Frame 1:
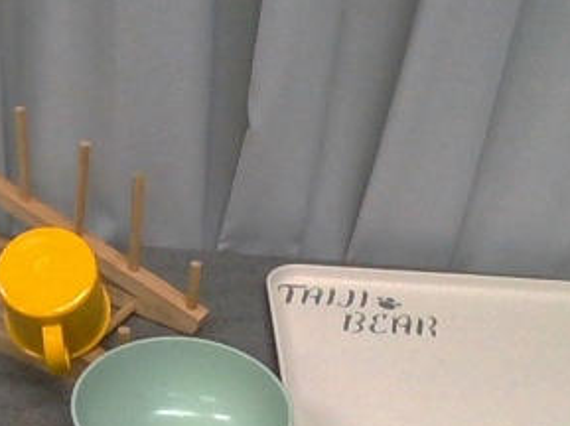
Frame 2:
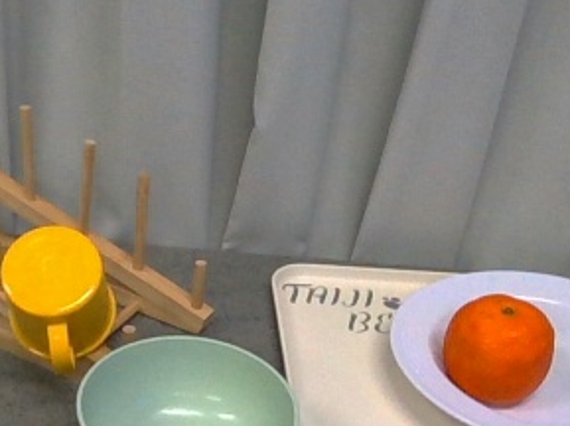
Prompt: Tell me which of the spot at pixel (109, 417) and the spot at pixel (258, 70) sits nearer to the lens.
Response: the spot at pixel (109, 417)

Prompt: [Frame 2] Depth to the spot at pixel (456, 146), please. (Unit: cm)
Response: 72.3 cm

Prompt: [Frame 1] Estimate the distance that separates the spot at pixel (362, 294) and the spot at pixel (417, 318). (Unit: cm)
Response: 5.4 cm

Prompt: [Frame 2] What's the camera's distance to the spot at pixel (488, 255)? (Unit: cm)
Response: 78.9 cm

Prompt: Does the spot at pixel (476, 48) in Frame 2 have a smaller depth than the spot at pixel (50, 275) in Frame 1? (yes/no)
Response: no

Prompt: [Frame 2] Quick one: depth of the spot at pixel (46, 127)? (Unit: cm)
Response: 69.7 cm

